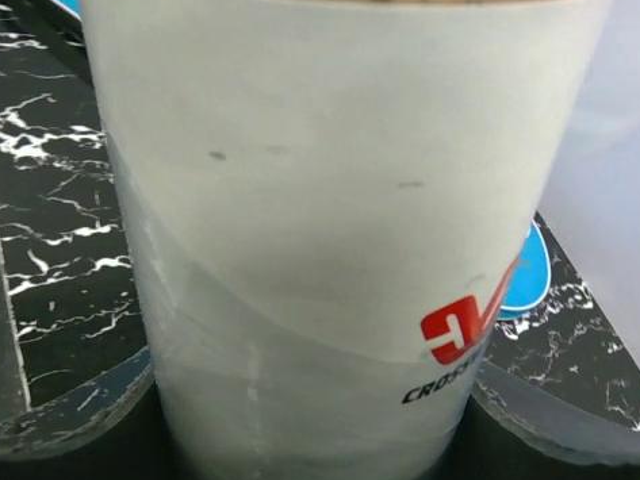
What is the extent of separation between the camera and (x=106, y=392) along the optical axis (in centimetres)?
9.2

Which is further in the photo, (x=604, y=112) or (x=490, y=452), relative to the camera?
(x=604, y=112)

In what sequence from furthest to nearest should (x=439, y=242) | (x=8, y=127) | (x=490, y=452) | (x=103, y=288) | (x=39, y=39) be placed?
(x=39, y=39)
(x=8, y=127)
(x=103, y=288)
(x=490, y=452)
(x=439, y=242)

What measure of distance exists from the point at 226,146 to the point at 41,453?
0.139 ft

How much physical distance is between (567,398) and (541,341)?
0.07 meters

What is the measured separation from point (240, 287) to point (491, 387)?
5.4 cm

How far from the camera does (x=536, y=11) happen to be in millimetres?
50

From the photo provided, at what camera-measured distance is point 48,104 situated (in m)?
0.50

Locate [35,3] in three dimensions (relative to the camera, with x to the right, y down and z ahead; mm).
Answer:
(-293, -244, 551)

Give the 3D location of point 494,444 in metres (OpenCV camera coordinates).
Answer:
(0.029, 0.034, 0.085)

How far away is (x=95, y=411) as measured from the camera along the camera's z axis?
8.2cm

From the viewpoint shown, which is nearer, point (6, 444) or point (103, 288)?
point (6, 444)

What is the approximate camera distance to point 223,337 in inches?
2.74

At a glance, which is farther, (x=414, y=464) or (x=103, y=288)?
(x=103, y=288)

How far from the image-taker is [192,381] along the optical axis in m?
0.08

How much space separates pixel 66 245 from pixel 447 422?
16.05 inches

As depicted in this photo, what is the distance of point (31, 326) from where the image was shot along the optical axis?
1.242 feet

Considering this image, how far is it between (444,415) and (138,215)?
0.06m

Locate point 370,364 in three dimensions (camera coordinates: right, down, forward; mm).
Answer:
(7, 17, 71)

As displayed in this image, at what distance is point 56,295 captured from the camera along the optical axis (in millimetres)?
399

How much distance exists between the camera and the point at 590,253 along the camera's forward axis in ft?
2.44

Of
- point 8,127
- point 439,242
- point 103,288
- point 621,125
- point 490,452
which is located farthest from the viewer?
point 621,125

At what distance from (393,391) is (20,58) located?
22.26 inches
